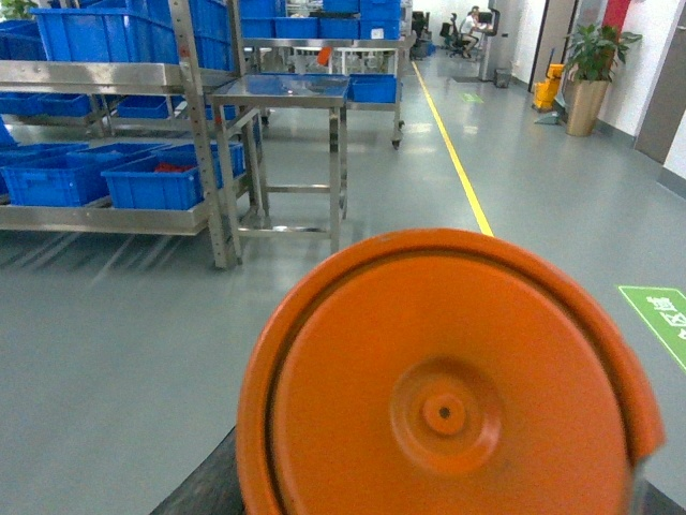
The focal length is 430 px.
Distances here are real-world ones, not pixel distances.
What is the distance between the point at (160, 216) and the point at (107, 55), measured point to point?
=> Somewhere around 597mm.
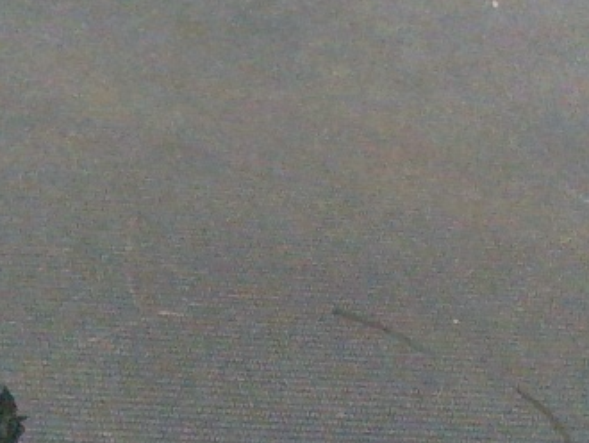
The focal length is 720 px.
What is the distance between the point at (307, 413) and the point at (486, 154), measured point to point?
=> Somewhere around 165mm.
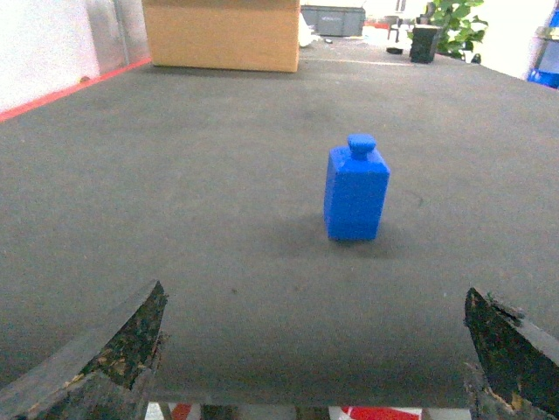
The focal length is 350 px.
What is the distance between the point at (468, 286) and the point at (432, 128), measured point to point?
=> Somewhere around 456mm.
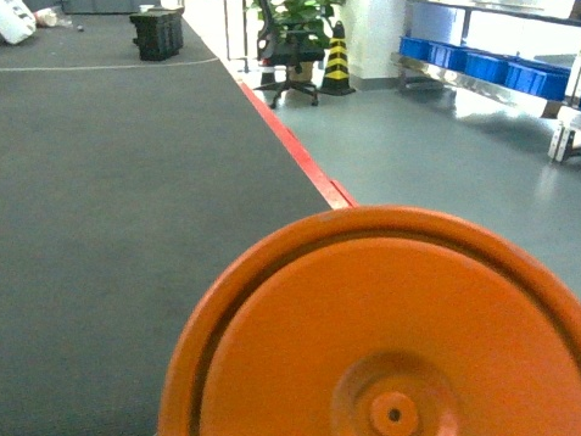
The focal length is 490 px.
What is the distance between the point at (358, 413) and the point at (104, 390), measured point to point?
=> Somewhere around 356mm.
